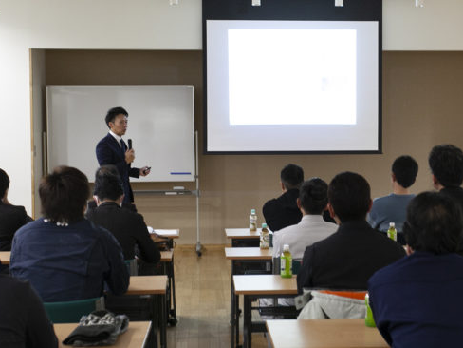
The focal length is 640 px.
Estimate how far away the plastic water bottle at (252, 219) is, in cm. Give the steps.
Endpoints: (253, 208), (253, 231)
True size: about 19.4 cm
Size in the image = 231 - 208 = 23 px
Depth = focal length * true size / size in the image = 640 * 19.4 / 23 = 539.8 cm
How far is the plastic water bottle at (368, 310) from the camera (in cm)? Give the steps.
Endpoints: (366, 293), (373, 327)
True size: about 13.8 cm
Size in the image = sqrt((373 - 366)^2 + (327 - 293)^2) = 35 px
Depth = focal length * true size / size in the image = 640 * 13.8 / 35 = 252.3 cm
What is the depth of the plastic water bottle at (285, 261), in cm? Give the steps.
Endpoints: (285, 244), (286, 277)
True size: about 18.3 cm
Size in the image = sqrt((286 - 285)^2 + (277 - 244)^2) = 33 px
Depth = focal length * true size / size in the image = 640 * 18.3 / 33 = 354.9 cm
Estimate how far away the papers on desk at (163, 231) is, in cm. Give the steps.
Endpoints: (148, 230), (179, 233)
True size: about 25.9 cm
Size in the image = sqrt((179 - 148)^2 + (233 - 230)^2) = 31 px
Depth = focal length * true size / size in the image = 640 * 25.9 / 31 = 534.7 cm
